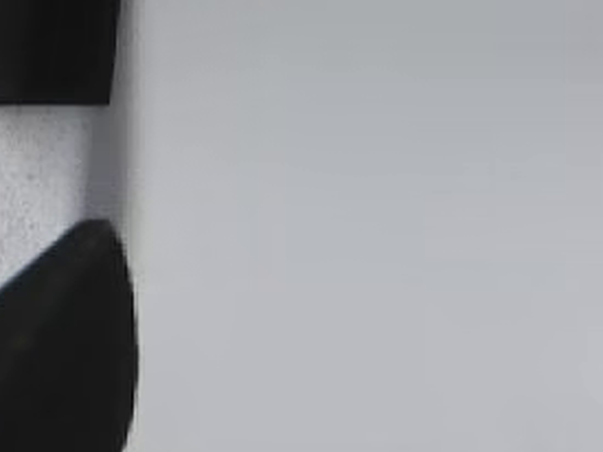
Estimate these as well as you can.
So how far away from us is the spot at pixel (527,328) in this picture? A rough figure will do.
The camera is separated from the spot at pixel (527,328) by 39 cm.

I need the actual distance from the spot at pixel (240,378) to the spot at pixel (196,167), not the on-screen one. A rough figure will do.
From the spot at pixel (240,378) to the spot at pixel (196,167) it is 8 cm.

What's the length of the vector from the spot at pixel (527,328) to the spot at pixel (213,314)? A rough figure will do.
distance from the spot at pixel (527,328) to the spot at pixel (213,314) is roughly 11 cm

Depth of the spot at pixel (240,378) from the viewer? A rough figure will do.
Along the camera's viewing axis, the spot at pixel (240,378) is 39 cm out.

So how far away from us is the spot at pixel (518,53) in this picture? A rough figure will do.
The estimated depth of the spot at pixel (518,53) from the camera is 42 cm.

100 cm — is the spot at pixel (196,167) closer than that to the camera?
yes

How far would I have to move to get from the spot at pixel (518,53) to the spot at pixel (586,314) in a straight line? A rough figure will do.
Measured point to point, the spot at pixel (518,53) and the spot at pixel (586,314) are 11 cm apart.

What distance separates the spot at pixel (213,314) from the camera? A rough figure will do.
The distance between the lens and the spot at pixel (213,314) is 40 cm.

